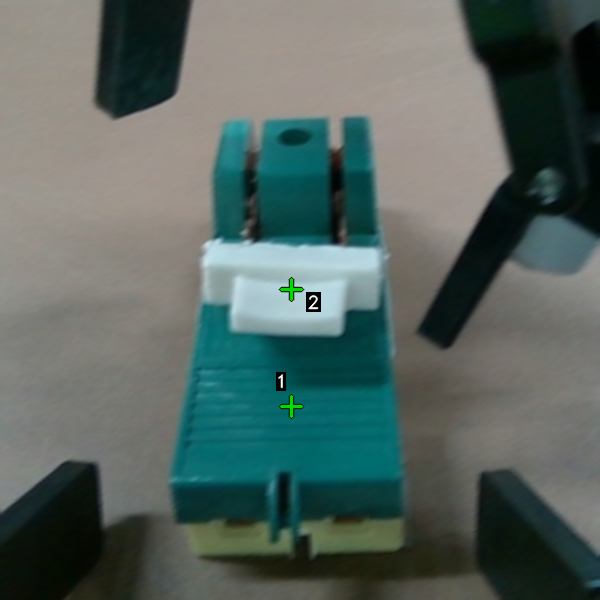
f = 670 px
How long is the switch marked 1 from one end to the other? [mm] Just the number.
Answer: 109
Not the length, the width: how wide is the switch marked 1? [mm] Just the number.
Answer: 43
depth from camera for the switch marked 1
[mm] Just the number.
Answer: 133
